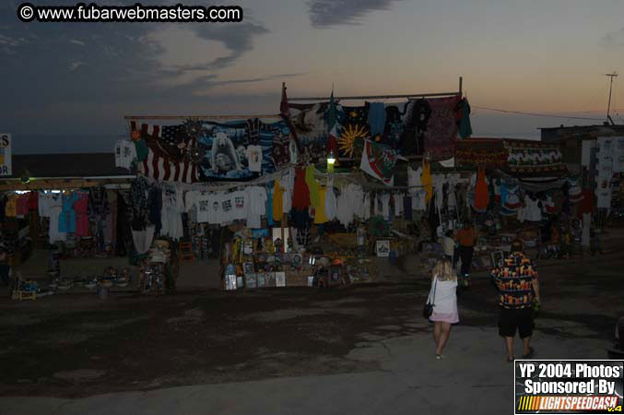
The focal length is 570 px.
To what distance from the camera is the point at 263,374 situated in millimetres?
8133

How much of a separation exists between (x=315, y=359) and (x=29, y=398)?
4.02 m

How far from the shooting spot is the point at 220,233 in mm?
16297

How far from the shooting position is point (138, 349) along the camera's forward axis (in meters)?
9.55

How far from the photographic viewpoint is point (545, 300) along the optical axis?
41.2 ft

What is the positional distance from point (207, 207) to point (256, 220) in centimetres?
133

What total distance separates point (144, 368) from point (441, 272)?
15.4 ft

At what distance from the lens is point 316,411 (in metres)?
6.76

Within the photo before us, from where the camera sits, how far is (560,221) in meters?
19.0

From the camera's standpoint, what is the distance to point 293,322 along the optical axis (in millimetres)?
11180

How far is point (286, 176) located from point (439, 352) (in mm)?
7456

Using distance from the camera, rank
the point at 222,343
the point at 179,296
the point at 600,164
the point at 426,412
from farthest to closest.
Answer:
the point at 600,164, the point at 179,296, the point at 222,343, the point at 426,412

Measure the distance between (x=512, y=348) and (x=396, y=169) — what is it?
27.1ft

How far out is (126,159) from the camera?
14.2 metres

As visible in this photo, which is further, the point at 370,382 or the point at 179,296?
the point at 179,296

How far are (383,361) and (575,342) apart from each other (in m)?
3.24

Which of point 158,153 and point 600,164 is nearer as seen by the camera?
point 158,153

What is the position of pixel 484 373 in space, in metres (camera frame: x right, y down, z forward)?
(2.37, 2.28, 7.82)

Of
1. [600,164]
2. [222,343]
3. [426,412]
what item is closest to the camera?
[426,412]

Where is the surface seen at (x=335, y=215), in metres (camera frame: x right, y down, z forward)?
(0.63, 0.22, 15.61)

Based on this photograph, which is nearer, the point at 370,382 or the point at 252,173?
the point at 370,382

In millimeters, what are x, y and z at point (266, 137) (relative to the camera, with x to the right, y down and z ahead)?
(-1165, -1795, 14656)

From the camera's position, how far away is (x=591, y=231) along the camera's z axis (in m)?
19.4
